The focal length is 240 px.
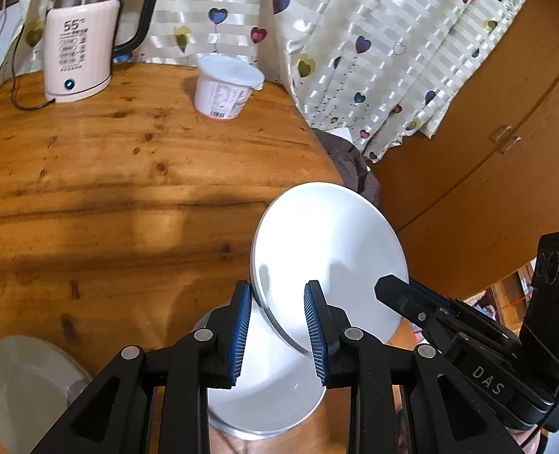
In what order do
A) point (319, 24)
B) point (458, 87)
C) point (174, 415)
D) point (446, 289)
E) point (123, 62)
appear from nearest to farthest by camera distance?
1. point (174, 415)
2. point (123, 62)
3. point (319, 24)
4. point (458, 87)
5. point (446, 289)

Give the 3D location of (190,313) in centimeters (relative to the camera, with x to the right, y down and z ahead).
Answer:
(-8.6, 8.4, 21.5)

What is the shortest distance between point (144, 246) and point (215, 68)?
291mm

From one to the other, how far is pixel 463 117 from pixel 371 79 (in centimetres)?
39.6

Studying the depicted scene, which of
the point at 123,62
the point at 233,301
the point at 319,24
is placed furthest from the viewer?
the point at 319,24

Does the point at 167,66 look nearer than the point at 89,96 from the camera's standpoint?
No

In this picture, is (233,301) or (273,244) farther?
(273,244)

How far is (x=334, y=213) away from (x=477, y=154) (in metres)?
0.877

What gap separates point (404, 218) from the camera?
960 millimetres

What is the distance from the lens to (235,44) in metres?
0.491

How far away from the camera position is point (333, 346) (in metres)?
0.073

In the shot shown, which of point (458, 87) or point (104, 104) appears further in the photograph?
point (458, 87)

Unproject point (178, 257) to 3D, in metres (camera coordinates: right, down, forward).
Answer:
(-0.106, 0.032, 0.239)

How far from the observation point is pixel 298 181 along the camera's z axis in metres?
0.391

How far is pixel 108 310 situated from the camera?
177mm

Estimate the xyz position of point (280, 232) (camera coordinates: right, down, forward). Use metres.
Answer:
(0.001, 0.003, 0.150)

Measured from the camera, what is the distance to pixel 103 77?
0.953 feet

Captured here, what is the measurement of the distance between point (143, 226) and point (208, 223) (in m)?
0.078

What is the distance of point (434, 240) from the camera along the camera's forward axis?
0.851 m

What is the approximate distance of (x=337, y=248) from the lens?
0.581 feet

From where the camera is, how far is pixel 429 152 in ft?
2.684

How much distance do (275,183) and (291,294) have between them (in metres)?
0.240

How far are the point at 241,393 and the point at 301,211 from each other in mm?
154
